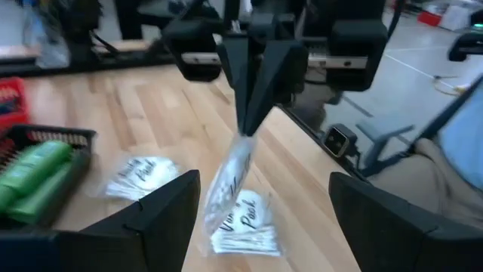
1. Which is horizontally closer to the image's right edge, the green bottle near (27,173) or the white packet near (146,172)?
the white packet
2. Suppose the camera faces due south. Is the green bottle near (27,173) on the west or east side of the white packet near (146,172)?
east
